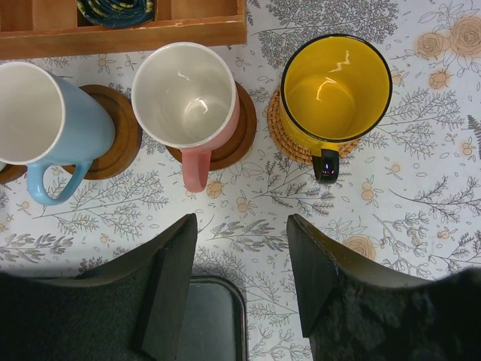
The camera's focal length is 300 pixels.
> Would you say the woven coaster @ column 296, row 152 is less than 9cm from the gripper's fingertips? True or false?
False
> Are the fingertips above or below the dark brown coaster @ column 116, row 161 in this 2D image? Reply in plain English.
In the 2D image, the fingertips are below the dark brown coaster @ column 116, row 161.
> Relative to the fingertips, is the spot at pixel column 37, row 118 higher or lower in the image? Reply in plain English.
The spot at pixel column 37, row 118 is higher in the image.
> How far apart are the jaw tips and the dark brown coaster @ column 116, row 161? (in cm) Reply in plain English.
I estimate 23.8cm.
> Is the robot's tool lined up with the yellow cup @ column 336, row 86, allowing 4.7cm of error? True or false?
False
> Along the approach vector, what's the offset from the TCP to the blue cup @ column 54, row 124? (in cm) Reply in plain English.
Estimated 16.0cm.
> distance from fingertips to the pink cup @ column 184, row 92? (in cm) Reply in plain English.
19.5cm.
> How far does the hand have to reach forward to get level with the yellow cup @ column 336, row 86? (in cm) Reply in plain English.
19.9cm ahead.
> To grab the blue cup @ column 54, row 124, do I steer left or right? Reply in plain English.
Left, no doubt.
